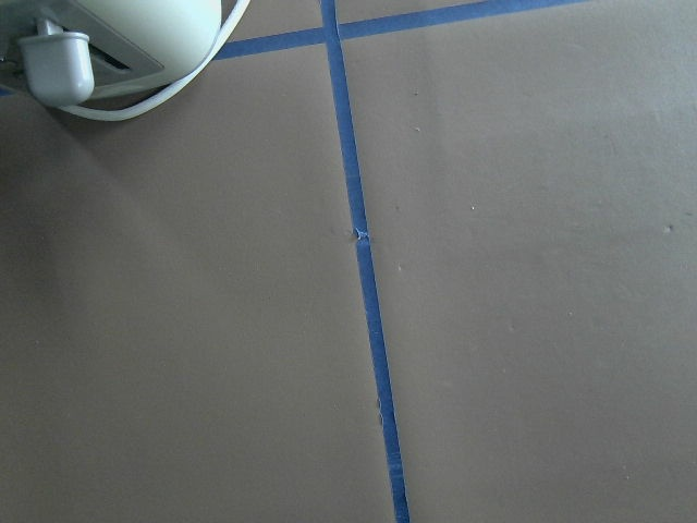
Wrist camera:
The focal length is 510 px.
1. does the camera sit more than 50 cm from the spot at pixel (365, 472)
no
2. What's the depth to the spot at pixel (378, 112)? (in centimetres) Leave out the unit.
33.7
3. Please estimate how far the spot at pixel (272, 490) lies from the spot at pixel (378, 112). (in centimetres) Leave out the unit.
27.5
4. what is distance of the spot at pixel (272, 490) to the camera
(in centimetres) Leave out the unit.
36.4
5. the depth at the spot at pixel (633, 229)? (in centimetres) Leave out the unit.
34.1
6. Say how far the spot at pixel (365, 472) is from the spot at pixel (107, 247). (in centimetres) Leave out the unit.
24.0
